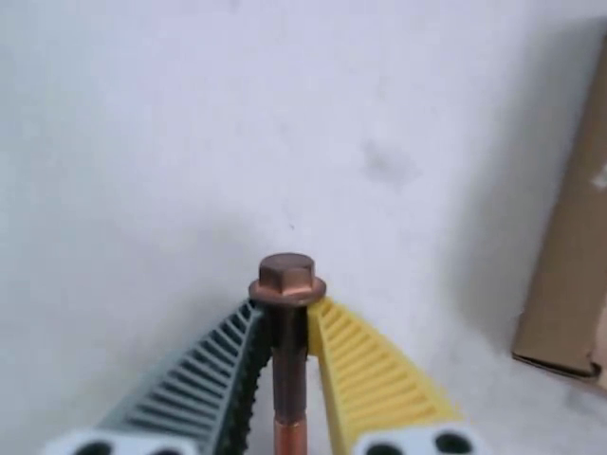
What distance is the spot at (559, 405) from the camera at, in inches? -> Roughly 6.0 in
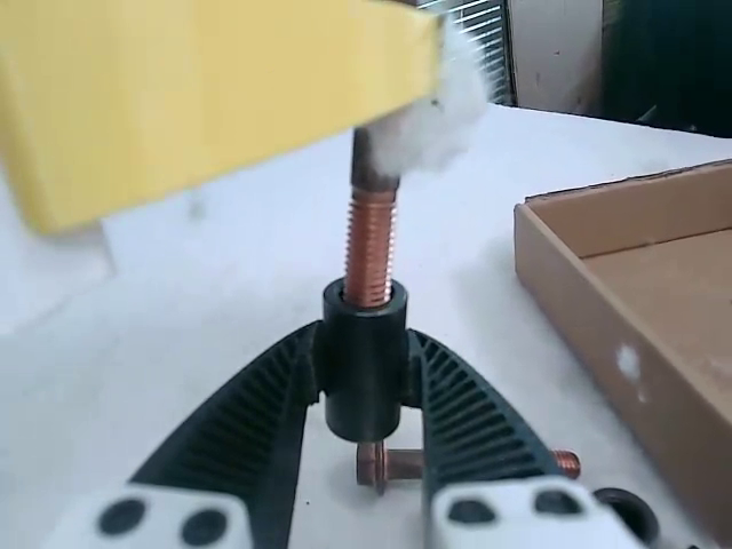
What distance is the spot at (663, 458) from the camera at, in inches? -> Roughly 6.6 in
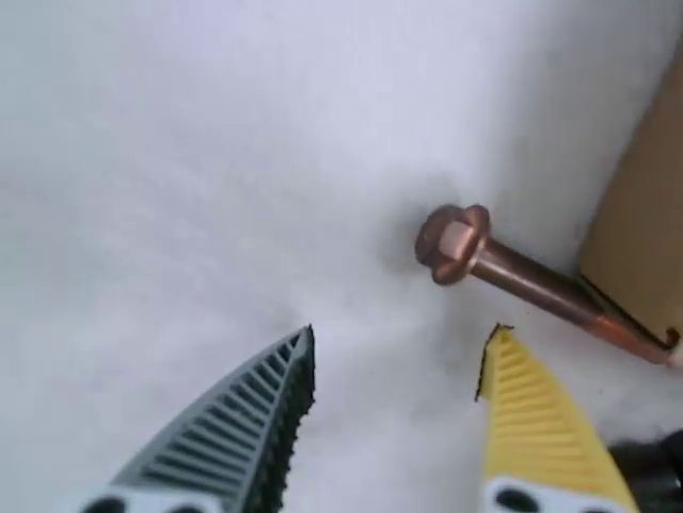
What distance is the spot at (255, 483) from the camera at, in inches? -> Roughly 3.2 in
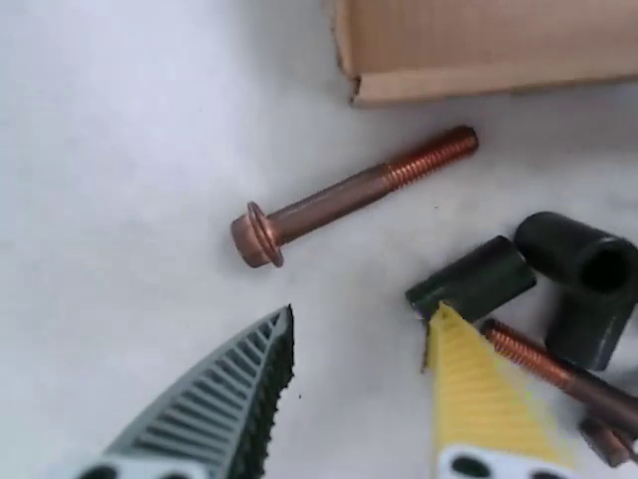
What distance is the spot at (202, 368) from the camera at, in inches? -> Roughly 3.9 in
